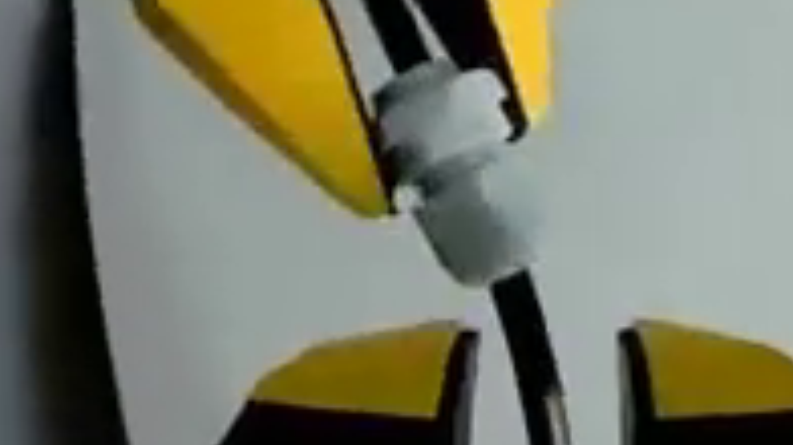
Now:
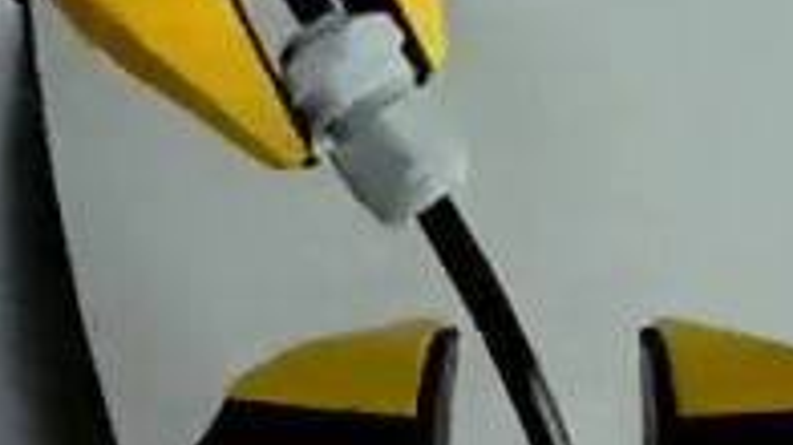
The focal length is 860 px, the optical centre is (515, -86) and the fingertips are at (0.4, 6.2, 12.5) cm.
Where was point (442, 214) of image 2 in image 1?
[516, 282]
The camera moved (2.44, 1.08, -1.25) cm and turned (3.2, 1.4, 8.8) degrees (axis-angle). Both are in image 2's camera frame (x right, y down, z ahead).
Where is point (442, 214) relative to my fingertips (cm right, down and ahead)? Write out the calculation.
Same point in image 1: (516, 282)
Lens distortion: noticeable, but triangulation still works here
Without the rotation = (516, 282) rotated by (-3.2, -1.4, -8.8) degrees = (556, 337)
Shift in y = 337 - 214 = 123 px
Pixels from centre = 337 - (-86) = 423 px
Depth = (focal length * move down - pixels from centre * move ahead) / shift = (860 * 1.08 - 423 * (-1.25)) / 123 = (928.8 - (-528.75)) / 123 = 1457.55 / 123 = 11.8 cm
Right of the camera ~ -1.1 cm
Down from the camera ~ 4.4 cm
Offset = (right, down, depth) - fingertips = (-1.1, 4.4, 11.8) - (0.4, 6.2, 12.5) = (-1.5, -1.8, -0.7) cm
Between the fingers? no
